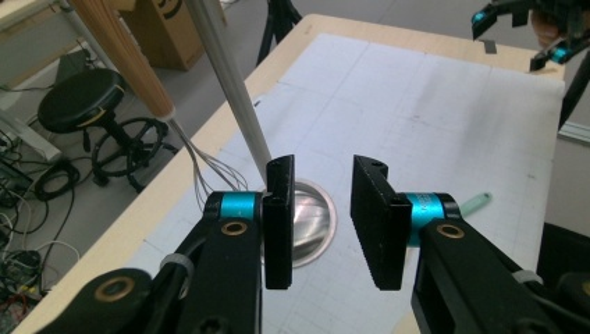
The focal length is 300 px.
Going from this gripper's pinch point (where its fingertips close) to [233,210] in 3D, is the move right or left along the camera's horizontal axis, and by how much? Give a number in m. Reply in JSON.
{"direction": "left", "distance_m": 0.026}

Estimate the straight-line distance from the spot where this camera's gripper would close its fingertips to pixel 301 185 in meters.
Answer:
0.376

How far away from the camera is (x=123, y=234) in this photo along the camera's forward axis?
1.621 feet

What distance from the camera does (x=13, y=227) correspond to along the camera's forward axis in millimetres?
1315

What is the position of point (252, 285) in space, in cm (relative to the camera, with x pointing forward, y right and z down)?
(5.3, -0.8, 2.1)

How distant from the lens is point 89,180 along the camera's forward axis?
1418 millimetres

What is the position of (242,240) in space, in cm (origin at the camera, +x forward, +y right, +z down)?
(6.5, -1.1, 1.6)

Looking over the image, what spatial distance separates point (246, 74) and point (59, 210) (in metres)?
1.118

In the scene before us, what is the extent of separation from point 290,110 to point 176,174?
245 millimetres

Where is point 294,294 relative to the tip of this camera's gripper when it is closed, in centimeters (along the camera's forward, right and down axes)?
(28.5, -1.1, 16.1)

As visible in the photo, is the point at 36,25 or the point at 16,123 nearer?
the point at 36,25

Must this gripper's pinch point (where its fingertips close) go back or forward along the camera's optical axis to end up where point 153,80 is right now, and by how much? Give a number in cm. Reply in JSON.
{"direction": "forward", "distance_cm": 8.6}

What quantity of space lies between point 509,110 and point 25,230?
5.802 ft

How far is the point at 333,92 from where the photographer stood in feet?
1.987

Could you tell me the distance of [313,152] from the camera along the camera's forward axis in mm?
527

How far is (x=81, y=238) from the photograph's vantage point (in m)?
1.239

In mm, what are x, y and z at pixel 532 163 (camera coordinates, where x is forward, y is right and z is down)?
(457, 361, -5)

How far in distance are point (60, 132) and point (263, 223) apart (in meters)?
1.238

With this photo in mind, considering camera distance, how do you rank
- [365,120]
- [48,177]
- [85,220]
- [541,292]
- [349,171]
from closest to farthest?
[541,292], [349,171], [365,120], [85,220], [48,177]

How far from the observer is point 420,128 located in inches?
20.63

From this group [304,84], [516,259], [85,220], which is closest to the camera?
[516,259]

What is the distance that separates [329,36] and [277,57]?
0.431ft

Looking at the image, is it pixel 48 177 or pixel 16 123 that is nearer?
pixel 48 177

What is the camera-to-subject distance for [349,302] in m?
0.383

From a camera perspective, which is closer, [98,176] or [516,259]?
[516,259]

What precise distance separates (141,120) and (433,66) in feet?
4.155

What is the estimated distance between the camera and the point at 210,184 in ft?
1.708
